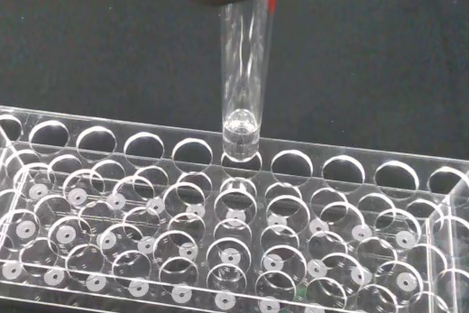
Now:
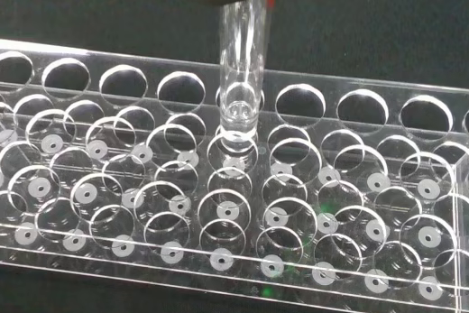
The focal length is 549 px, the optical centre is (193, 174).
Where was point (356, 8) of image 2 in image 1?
[341, 82]
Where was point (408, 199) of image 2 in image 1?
[385, 248]
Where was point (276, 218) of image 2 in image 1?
[273, 264]
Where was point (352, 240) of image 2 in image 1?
[338, 283]
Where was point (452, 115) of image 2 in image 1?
[418, 177]
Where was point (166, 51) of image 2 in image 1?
[177, 117]
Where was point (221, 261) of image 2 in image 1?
[225, 301]
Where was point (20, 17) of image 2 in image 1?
[50, 86]
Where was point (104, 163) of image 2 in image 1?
[124, 214]
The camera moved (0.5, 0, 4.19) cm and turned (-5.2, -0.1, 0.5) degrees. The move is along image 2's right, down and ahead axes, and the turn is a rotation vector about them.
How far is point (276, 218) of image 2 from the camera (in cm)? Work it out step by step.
In image 1: (273, 264)
Lens distortion: small
With the camera's turn undone = (273, 264) rotated by (5.2, 0.1, -0.5) degrees = (274, 213)
Shift in y = 213 - 218 = -5 px, too small to triangulate
Depth ≈ 27.1 cm
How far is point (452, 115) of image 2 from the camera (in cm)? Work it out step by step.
In image 1: (418, 177)
Lens distortion: small
With the camera's turn undone = (418, 177) rotated by (5.2, 0.1, -0.5) degrees = (420, 125)
Shift in x = 420 - 452 = -32 px
Pixels from centre = 420 - 193 = 227 px
Depth = (focal length * move right - pixels from centre * move ahead) / shift = (549 * 0.5 - 227 * 4.19) / (-32) = (274.5 - 951.13) / (-32) = -676.63 / (-32) = 21.1 cm
